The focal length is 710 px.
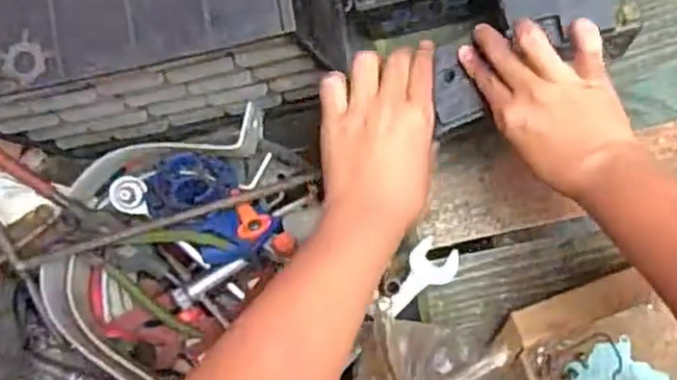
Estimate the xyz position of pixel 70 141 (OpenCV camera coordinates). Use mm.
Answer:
(-252, -45, 707)

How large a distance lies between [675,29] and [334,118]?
354 mm

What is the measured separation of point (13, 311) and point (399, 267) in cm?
32.7

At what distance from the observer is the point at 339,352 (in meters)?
0.440

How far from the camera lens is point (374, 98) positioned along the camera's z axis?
0.511 meters

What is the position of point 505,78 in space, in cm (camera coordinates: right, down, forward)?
(12.4, -8.2, 51.2)

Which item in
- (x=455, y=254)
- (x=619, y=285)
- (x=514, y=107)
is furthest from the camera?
(x=455, y=254)

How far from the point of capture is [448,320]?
655 mm

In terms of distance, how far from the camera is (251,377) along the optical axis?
0.396 m

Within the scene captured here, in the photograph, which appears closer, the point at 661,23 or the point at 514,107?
the point at 514,107

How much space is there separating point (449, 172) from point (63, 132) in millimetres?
355

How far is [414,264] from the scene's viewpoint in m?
0.649

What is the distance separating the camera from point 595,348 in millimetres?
617

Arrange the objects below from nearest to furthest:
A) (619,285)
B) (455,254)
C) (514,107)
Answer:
(514,107)
(619,285)
(455,254)

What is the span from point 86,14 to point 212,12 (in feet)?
0.308

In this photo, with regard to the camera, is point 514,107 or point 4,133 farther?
point 4,133

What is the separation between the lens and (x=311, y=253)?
1.538 feet

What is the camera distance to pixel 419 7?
0.642m

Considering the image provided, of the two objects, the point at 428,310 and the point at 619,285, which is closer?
the point at 619,285

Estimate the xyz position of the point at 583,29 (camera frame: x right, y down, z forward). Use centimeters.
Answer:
(16.8, -11.0, 47.1)

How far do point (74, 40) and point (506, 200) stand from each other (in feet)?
1.256

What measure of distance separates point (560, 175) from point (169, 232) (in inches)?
13.66

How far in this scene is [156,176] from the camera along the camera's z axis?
0.634 meters
